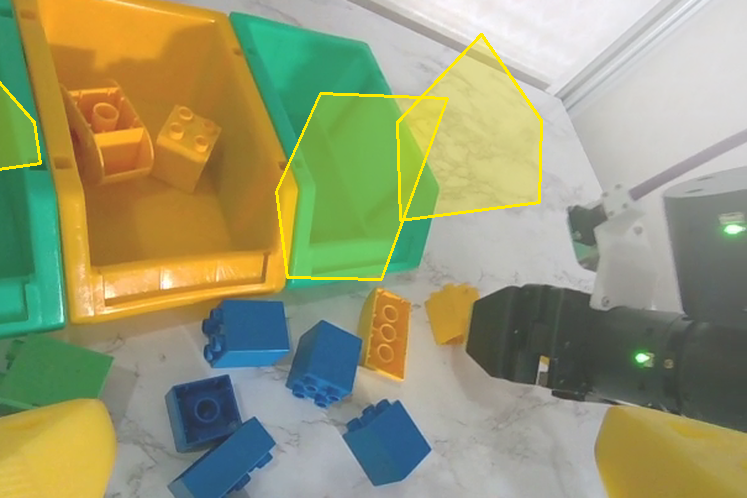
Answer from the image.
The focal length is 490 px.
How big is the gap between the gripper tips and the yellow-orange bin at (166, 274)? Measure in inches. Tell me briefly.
I'd put it at 7.4 inches.
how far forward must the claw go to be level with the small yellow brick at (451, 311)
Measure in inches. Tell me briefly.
9.9 inches.
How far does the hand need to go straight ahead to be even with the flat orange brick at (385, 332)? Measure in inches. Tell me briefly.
About 8.5 inches along the axis.
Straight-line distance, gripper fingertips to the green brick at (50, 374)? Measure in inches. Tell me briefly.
roughly 7.2 inches
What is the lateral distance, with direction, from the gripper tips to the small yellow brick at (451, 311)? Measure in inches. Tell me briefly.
Roughly 2.9 inches right for the small yellow brick at (451, 311).
